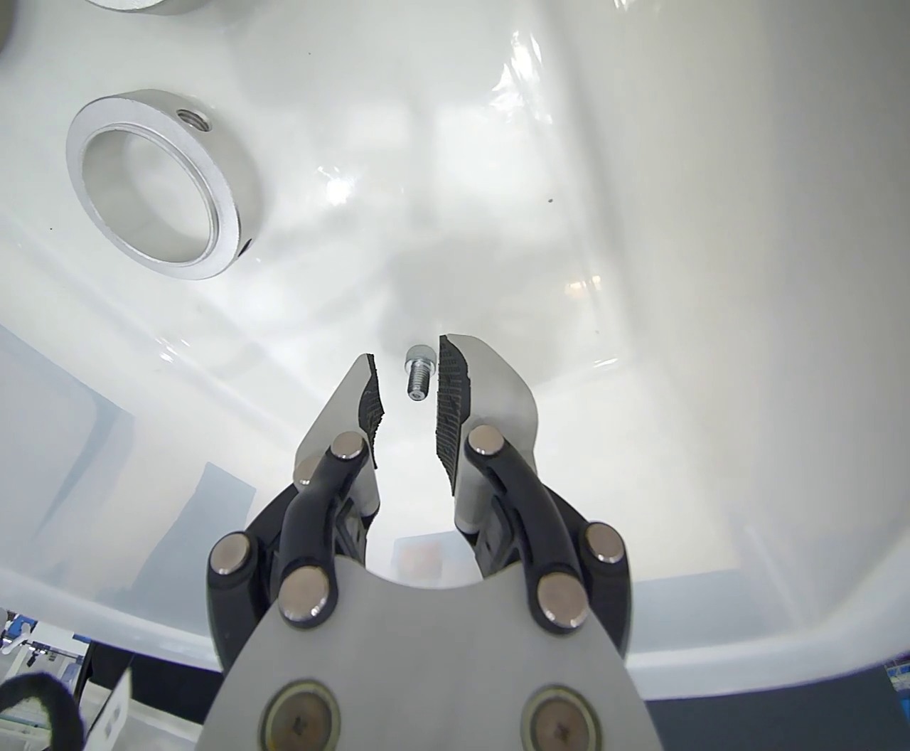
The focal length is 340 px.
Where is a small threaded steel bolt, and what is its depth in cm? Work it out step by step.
Location: (417, 373)
Edge pixels: (420, 344), (420, 400)
Size in pixels = 400 - 344 = 56 px
Physical size: about 2.3 cm
Distance from the camera = focal length * physical size / size in pixels = 340 * 2.3 / 56 = 14.0 cm
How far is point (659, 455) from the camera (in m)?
0.17
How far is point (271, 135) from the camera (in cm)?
9.0
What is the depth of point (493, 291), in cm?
11.8
